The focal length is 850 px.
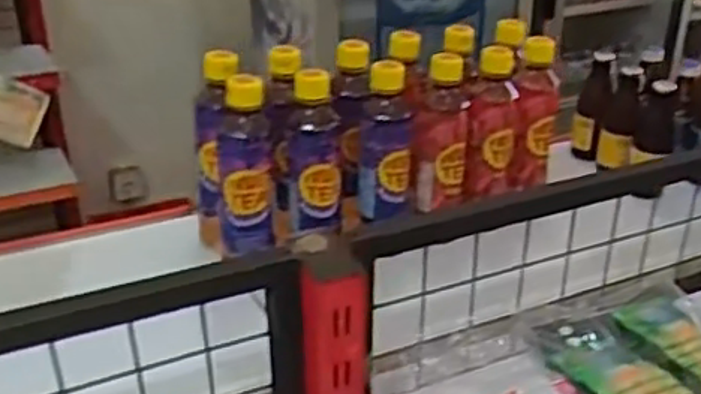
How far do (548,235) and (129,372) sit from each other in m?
0.363

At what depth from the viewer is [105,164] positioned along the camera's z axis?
2.708m

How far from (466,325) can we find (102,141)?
2.152 meters

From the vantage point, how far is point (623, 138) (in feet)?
3.347

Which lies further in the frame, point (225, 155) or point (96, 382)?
point (225, 155)

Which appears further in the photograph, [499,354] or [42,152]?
[42,152]

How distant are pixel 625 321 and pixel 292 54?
0.405 meters

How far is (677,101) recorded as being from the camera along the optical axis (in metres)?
1.051

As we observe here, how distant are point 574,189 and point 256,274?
0.283 metres

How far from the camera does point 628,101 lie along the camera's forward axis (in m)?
1.011

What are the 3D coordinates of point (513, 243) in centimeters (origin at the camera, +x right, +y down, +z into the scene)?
(14.0, 4.0, 72.7)

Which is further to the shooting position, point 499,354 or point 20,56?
point 20,56

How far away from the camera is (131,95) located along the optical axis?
2644mm

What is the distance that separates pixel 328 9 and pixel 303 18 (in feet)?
0.345

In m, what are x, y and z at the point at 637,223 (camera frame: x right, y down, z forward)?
(0.272, 0.025, 0.789)

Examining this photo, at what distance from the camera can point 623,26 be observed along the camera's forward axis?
93.32 inches

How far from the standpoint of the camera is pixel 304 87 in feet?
2.593

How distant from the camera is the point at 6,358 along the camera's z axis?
56.8 cm

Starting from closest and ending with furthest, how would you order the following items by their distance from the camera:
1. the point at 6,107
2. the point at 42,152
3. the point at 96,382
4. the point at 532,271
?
the point at 96,382, the point at 532,271, the point at 6,107, the point at 42,152

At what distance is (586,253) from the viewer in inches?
30.03

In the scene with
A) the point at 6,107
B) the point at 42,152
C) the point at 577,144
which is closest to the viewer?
the point at 577,144

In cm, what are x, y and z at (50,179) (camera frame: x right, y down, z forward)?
(-79.9, -4.7, 235.6)

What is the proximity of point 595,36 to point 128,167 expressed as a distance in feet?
4.833
